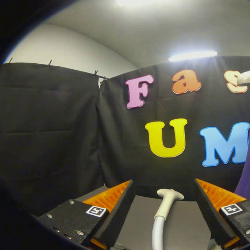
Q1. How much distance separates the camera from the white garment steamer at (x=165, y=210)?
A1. 10.4 inches

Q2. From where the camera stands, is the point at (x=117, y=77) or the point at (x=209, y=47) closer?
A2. The point at (x=117, y=77)

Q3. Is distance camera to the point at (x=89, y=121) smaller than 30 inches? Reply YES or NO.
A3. NO

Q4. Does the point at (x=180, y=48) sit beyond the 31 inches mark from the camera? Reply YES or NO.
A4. YES

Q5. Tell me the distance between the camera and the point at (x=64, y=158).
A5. 34.9 inches

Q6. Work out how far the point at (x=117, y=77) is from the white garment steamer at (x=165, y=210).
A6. 49.6 inches

